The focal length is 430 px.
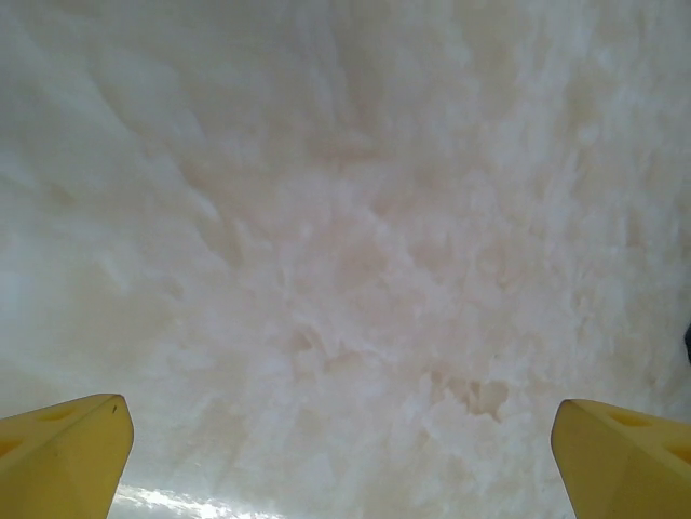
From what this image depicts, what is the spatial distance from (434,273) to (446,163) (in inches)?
2.54

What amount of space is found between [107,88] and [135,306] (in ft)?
0.287

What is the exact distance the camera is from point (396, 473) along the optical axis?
254 mm

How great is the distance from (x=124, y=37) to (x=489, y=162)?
206 mm

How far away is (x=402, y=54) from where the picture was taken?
227mm

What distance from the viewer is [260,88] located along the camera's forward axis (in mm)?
193

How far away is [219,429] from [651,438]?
175 mm

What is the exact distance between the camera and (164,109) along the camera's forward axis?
175 millimetres

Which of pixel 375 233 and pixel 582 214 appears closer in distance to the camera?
pixel 375 233

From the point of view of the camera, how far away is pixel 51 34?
0.155m

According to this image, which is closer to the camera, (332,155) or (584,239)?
(332,155)

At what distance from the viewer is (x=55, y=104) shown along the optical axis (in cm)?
15.7

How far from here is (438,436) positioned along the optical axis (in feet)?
0.877

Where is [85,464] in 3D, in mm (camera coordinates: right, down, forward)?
(-48, 38, 79)

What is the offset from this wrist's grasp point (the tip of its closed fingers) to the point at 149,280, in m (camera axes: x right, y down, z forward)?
(-0.081, -0.027, 0.085)

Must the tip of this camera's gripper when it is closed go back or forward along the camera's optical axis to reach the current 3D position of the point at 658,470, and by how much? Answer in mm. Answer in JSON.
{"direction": "back", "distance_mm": 29}

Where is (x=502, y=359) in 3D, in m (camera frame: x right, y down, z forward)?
(0.112, 0.066, 0.289)

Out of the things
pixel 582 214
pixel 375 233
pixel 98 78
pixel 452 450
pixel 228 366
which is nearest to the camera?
pixel 98 78

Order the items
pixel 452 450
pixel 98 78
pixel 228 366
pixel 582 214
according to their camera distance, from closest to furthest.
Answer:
pixel 98 78 < pixel 228 366 < pixel 452 450 < pixel 582 214

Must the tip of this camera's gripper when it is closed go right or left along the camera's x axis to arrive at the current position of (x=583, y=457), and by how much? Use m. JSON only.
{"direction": "right", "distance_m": 0.048}

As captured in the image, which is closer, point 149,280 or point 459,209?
point 149,280

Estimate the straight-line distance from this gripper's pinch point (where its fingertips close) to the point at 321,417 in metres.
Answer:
0.140

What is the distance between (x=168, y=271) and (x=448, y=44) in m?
0.196

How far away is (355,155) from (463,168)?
7.5cm

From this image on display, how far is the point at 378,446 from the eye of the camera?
245 millimetres

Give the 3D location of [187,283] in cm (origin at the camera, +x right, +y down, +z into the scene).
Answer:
(-6.6, 0.9, 18.6)

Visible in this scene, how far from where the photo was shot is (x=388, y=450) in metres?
0.249
